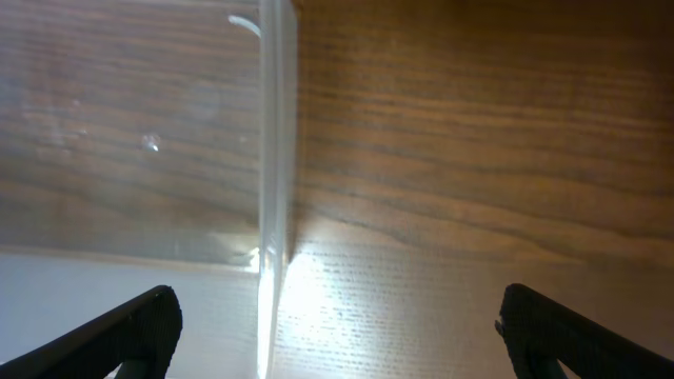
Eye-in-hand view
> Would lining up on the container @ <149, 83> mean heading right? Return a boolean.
false
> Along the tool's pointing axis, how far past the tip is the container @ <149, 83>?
Still 13.5 centimeters.
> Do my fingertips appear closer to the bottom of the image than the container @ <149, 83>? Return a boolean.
True.
